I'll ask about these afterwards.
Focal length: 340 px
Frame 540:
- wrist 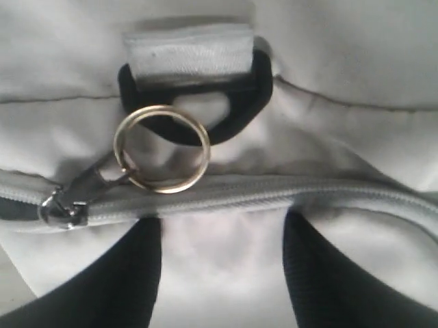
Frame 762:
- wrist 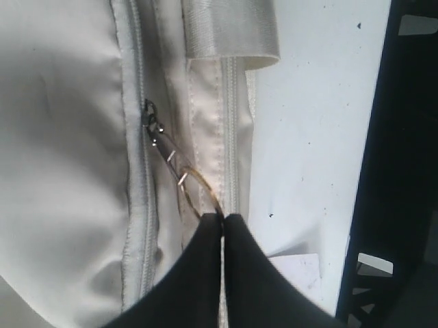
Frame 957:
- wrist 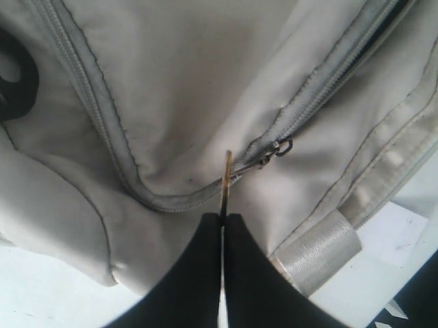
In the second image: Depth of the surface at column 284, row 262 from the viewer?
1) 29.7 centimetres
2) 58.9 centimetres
1) 29.7 centimetres
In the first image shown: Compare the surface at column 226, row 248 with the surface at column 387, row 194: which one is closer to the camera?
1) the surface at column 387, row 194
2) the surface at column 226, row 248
1) the surface at column 387, row 194
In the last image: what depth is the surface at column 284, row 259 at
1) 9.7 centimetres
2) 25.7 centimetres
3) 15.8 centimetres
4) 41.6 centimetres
3) 15.8 centimetres
